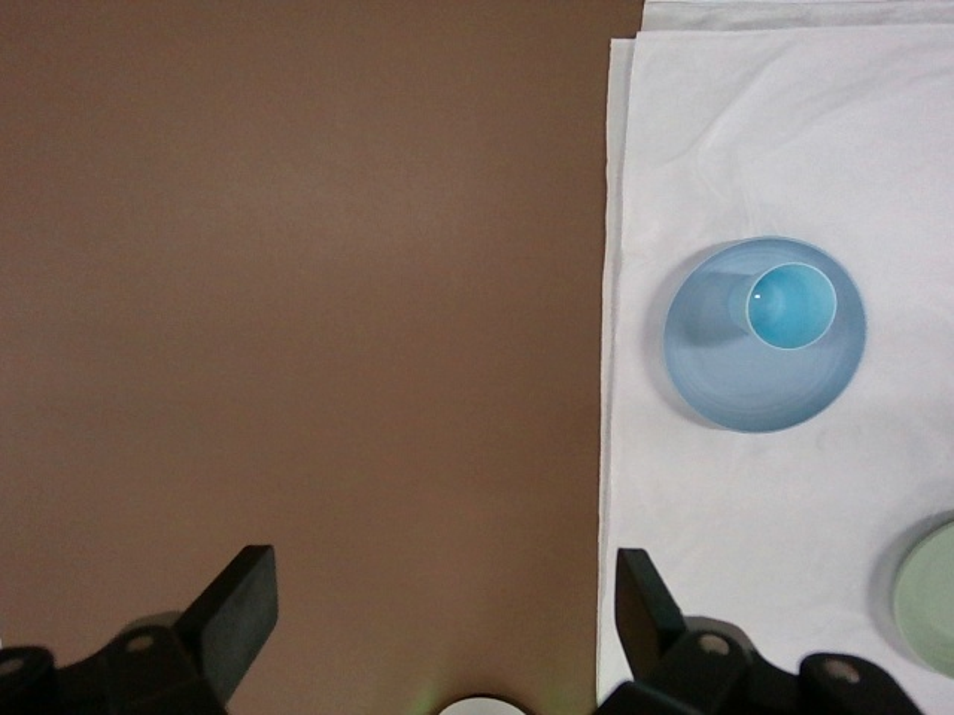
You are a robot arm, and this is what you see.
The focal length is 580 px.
Which side edge, left or right, could the cup reach with the shorter sideways trip?
a. left
b. right
b. right
Suppose the length of the plate at [750, 386] minus the length of the cup came out above zero. Must something have gone wrong?
a. yes
b. no
b. no
Would it be wrong to call the plate at [750, 386] the larger one compared with the cup?
a. no
b. yes
a. no
